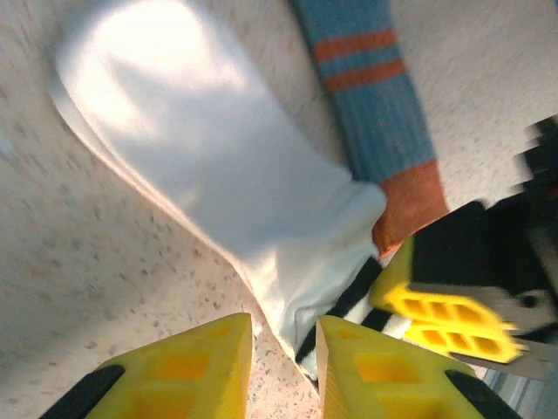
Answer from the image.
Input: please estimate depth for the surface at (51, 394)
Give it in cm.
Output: Roughly 11.5 cm.
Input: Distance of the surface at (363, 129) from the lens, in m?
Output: The surface at (363, 129) sits about 0.200 m away.
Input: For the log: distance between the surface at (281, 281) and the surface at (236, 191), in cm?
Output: Best guess: 4.8 cm.
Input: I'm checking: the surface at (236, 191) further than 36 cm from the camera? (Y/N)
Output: N
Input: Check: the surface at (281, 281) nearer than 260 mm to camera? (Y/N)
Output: Y
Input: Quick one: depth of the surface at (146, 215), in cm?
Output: About 13.8 cm from the camera.
